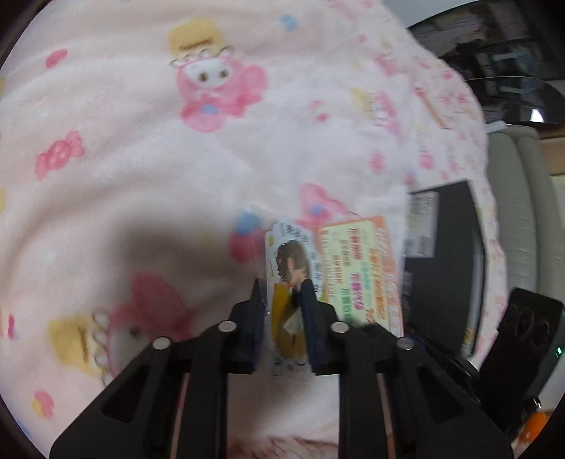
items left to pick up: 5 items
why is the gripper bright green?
it's not green, it's black
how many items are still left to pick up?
there are 5 items left to pick up.
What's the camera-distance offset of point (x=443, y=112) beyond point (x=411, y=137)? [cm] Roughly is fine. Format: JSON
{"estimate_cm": 17}
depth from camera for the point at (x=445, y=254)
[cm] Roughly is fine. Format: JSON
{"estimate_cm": 20}
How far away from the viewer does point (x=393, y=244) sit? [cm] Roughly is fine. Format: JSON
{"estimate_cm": 22}
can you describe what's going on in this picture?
a black gripper is reaching over a white cloth printed with pink and yellow cartoon figures, with its fingers around a small item with a picture on it. a pale card-like item with an orange-pink edge sits right beside it. there's a dark flat object off to the right, and the background is blurry.
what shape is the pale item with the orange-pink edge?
flat and rectangular
